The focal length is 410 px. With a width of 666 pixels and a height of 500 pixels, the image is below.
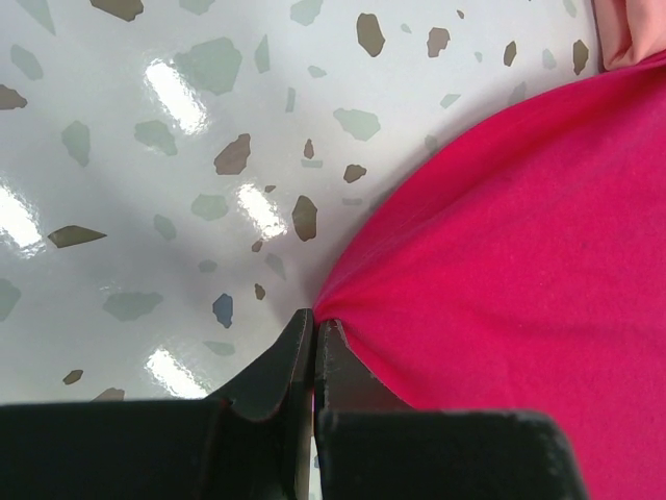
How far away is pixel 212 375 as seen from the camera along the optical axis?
18.6cm

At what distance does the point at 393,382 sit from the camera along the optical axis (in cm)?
22.2

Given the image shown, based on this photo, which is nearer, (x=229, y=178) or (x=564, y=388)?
(x=229, y=178)

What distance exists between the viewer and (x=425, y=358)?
0.752ft

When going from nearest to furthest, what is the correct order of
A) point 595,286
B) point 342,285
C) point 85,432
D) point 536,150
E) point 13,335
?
point 85,432, point 13,335, point 342,285, point 536,150, point 595,286

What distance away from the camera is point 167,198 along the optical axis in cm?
16.5

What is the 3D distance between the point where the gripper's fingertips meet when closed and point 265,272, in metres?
0.050

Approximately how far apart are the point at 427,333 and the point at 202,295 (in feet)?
0.403

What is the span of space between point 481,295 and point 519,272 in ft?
0.099

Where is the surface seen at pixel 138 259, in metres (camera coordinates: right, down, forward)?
(-0.082, 0.003, 0.165)

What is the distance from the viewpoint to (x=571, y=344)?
274mm

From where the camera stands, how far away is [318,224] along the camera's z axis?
0.195 metres

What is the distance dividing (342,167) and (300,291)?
0.207 feet

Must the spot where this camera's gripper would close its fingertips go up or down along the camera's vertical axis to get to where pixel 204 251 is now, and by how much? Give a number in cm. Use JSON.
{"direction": "up", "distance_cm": 2.5}

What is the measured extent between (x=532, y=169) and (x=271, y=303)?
159 mm

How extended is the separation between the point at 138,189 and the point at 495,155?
0.584 ft

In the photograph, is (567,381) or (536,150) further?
(567,381)

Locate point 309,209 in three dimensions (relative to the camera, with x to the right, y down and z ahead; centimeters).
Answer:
(-1.4, -2.0, 19.2)

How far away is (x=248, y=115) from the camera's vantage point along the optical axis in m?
0.173

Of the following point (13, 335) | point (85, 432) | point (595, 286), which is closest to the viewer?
point (85, 432)

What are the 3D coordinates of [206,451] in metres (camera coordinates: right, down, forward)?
(-0.011, 0.017, 0.034)

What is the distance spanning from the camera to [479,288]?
0.774ft

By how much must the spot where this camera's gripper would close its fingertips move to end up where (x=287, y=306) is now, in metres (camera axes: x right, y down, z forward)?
(-0.017, 0.001, 0.047)

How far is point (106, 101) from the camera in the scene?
15.1cm

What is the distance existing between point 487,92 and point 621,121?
0.087 m

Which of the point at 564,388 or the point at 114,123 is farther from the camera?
the point at 564,388

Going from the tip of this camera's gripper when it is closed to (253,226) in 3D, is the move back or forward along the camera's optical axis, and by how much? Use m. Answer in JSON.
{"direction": "forward", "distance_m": 0.034}
